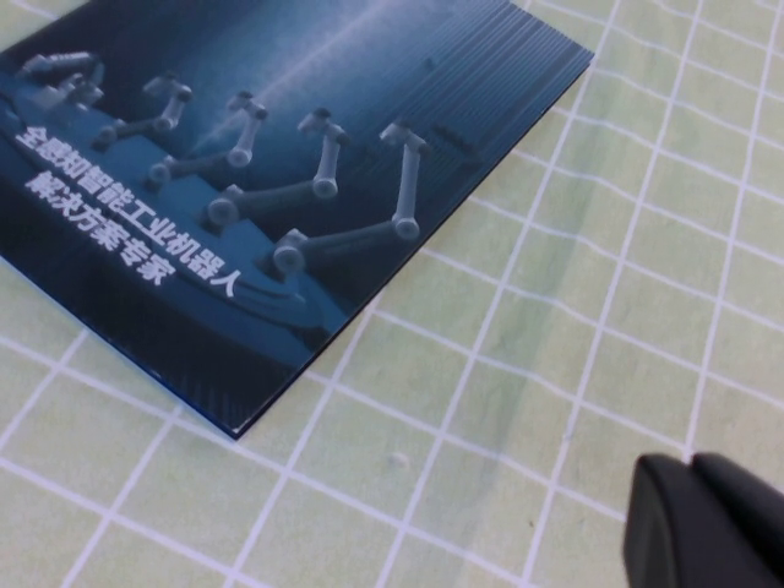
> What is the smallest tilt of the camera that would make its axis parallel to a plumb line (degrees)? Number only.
32
